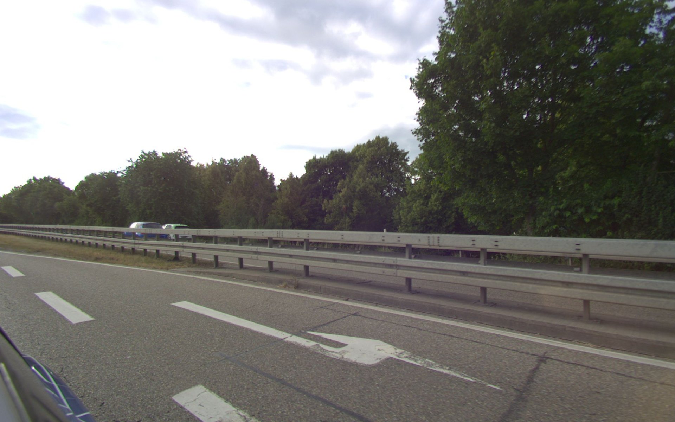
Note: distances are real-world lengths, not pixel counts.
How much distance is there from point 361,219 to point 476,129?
21931mm

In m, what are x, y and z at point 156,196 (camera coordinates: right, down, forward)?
(-19.03, -1.37, 38.01)

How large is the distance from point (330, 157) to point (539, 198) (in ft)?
106

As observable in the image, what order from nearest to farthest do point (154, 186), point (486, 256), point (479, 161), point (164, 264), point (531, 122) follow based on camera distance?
point (486, 256)
point (164, 264)
point (531, 122)
point (479, 161)
point (154, 186)

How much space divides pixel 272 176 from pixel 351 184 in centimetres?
2456

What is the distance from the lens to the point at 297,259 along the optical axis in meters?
7.77

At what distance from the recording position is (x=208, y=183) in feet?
181

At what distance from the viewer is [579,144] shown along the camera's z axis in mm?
15553

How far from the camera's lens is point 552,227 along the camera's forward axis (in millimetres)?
14443

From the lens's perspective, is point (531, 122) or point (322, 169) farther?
point (322, 169)

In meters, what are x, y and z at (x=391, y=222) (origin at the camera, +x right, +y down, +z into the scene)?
(6.46, 1.39, 38.60)

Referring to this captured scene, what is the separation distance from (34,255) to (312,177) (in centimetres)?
3186

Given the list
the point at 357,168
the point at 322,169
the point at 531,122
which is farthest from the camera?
the point at 322,169

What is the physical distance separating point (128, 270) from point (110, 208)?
50.0 m

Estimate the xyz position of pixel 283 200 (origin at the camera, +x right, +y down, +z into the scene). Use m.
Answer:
(-5.79, -1.05, 41.47)

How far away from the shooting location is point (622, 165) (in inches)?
594

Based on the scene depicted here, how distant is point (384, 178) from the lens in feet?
134

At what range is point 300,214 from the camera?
41825 mm

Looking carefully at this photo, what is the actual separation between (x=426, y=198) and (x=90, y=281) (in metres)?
25.3

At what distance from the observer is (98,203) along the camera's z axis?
52909 mm

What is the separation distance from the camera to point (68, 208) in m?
69.3

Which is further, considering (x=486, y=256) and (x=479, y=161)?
(x=479, y=161)

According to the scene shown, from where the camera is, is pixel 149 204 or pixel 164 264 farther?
pixel 149 204
